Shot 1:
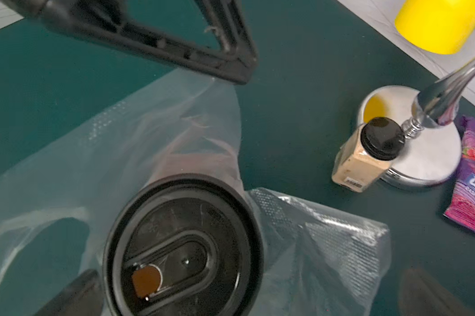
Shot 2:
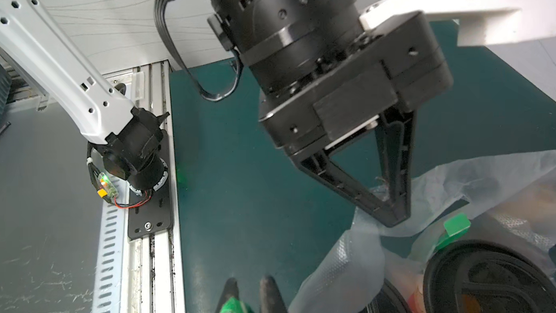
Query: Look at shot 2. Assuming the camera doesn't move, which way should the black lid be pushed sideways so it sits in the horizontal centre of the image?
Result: left
